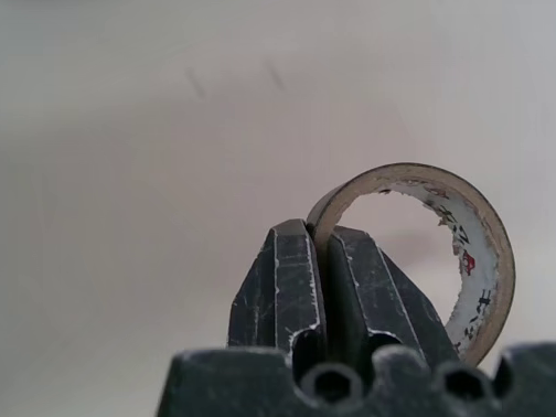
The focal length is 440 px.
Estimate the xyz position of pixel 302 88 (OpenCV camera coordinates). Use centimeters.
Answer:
(0.9, -4.3, 15.8)

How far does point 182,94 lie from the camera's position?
155mm

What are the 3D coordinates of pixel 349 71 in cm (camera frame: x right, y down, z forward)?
(2.6, -5.0, 16.0)

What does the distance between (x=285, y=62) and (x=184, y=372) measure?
12.9cm

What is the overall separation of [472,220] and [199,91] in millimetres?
102

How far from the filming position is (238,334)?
0.216 feet

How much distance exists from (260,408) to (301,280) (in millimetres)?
25

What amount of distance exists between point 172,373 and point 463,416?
0.037 meters

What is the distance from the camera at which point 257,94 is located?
0.157m

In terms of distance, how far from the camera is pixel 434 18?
16.8 cm

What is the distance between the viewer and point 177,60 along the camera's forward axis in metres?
0.158

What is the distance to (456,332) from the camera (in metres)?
0.102

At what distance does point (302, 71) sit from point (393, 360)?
12.3 centimetres

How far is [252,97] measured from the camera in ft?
0.513

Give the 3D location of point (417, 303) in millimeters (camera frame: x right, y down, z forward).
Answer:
(23, 15, 69)

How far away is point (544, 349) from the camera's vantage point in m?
0.059

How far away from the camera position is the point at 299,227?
9.3cm
